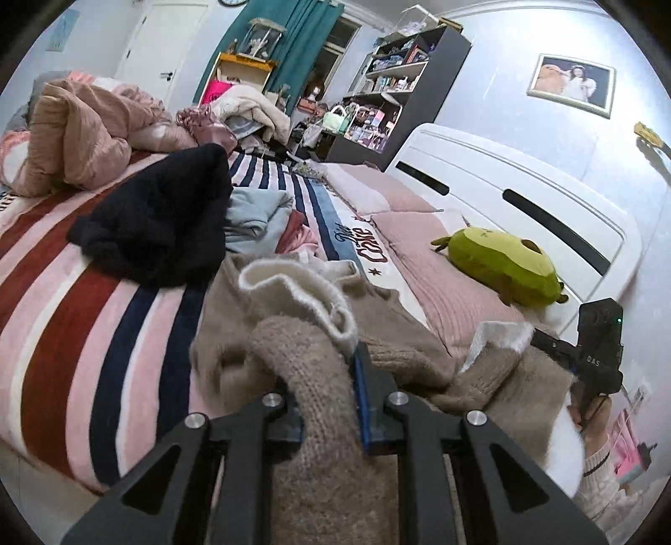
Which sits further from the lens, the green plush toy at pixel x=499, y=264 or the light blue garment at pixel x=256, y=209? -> green plush toy
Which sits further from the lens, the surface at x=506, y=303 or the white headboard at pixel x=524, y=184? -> white headboard at pixel x=524, y=184
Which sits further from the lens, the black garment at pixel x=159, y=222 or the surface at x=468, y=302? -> surface at x=468, y=302
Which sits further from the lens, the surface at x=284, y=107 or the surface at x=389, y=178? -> surface at x=284, y=107
